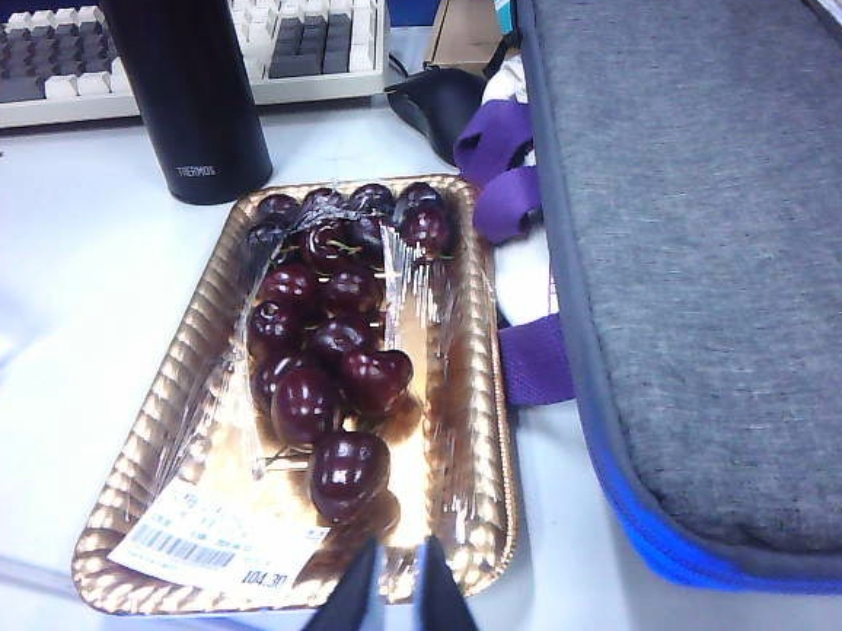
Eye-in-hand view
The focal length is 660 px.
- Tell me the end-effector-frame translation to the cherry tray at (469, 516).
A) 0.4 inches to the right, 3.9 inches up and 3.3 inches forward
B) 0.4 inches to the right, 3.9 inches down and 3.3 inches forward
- B
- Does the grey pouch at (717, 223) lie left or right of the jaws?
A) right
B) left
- A
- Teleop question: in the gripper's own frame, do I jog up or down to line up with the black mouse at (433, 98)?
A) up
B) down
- B
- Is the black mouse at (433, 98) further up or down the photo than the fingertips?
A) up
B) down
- A
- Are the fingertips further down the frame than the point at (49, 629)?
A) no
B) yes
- A
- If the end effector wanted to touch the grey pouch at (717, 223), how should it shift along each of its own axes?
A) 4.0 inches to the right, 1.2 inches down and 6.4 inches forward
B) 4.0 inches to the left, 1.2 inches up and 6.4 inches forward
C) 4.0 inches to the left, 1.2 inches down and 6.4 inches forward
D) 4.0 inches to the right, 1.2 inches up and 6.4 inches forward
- A
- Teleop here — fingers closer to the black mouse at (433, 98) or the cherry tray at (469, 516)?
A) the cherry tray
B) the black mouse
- A
